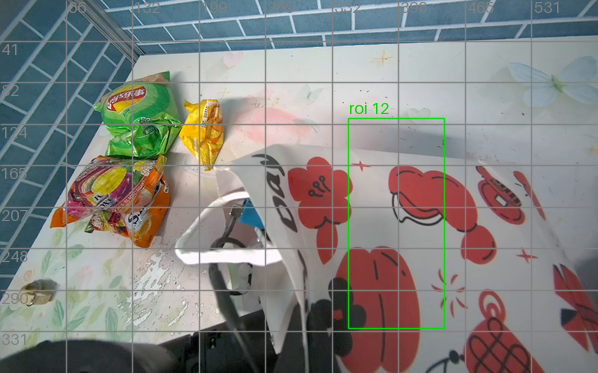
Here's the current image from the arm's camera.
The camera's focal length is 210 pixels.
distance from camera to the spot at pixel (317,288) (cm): 11
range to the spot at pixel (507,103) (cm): 31
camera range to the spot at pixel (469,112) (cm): 32
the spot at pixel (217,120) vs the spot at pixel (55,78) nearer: spot at pixel (217,120)
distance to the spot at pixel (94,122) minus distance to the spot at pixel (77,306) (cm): 18
